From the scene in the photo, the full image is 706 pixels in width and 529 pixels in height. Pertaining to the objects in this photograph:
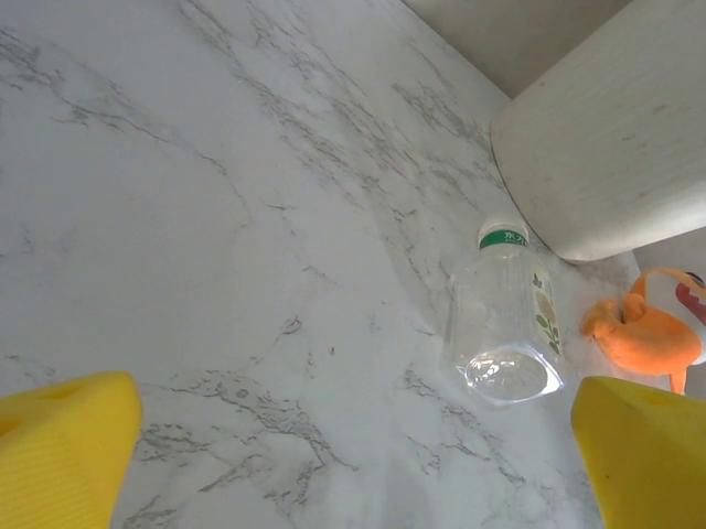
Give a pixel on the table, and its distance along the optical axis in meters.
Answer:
(166, 165), 0.214 meters

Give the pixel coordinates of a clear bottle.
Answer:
(505, 314)

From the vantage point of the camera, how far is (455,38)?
545 mm

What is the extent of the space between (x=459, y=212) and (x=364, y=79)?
0.142 metres

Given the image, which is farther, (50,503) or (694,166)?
(694,166)

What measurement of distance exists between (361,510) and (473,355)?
0.356 feet

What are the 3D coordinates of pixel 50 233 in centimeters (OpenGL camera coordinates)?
(-11.9, 1.2, -16.8)

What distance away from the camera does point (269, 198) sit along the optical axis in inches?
9.79

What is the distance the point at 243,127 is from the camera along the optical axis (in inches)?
10.15

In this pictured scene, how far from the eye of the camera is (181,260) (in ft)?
0.653

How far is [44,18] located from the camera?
20.2 cm

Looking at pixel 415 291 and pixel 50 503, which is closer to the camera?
pixel 50 503

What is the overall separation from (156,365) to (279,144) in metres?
0.155

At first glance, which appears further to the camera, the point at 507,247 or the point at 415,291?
the point at 507,247

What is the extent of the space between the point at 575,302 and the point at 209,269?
1.364ft

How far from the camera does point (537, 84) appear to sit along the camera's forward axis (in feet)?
1.563

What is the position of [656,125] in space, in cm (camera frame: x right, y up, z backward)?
(26.3, 11.9, -36.8)

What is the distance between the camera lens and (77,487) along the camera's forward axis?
0.077 m

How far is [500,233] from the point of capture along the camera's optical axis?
1.147 feet
